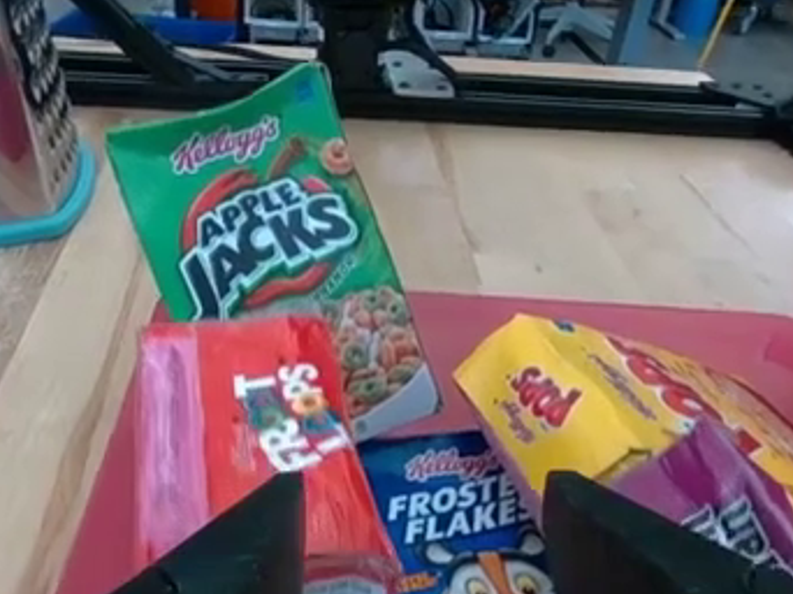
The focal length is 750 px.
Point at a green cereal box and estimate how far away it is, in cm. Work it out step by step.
Location: (239, 182)
Edges: (168, 310), (378, 234)
Apparent size = √((378 - 168)² + (310 - 234)²) = 223 px
True size ≈ 7.0 cm
Depth = focal length · true size / apparent size = 750 · 7.0 / 223 = 23.5 cm
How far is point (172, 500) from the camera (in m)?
0.13
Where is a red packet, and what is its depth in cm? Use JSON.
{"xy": [239, 379], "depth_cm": 14.9}
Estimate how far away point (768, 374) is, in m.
0.28
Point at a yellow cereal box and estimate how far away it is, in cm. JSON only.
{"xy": [585, 395], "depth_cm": 21.2}
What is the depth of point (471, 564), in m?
0.22
